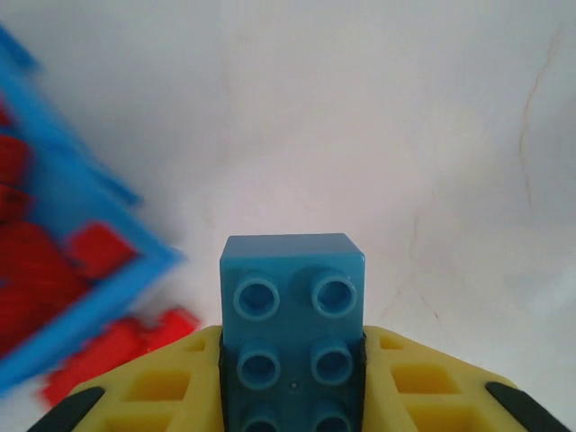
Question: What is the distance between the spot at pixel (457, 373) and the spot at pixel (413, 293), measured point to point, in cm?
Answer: 22.6 cm

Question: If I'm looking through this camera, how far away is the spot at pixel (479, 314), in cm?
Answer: 28.2 cm

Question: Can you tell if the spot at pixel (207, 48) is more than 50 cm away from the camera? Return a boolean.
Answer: False

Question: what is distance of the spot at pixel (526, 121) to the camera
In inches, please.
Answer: 12.4 in

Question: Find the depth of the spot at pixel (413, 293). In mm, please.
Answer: 280 mm

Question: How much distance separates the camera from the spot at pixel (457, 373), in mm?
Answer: 66 mm

